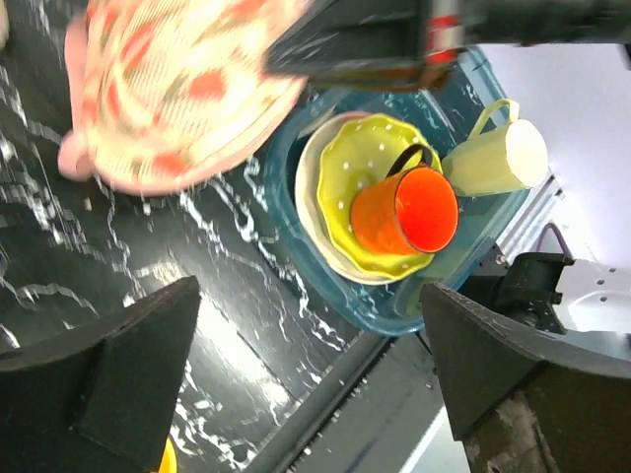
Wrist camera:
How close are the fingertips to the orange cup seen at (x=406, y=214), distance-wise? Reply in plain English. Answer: About 294 millimetres from the orange cup seen at (x=406, y=214).
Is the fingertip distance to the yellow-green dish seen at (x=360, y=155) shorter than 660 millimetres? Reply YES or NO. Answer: YES
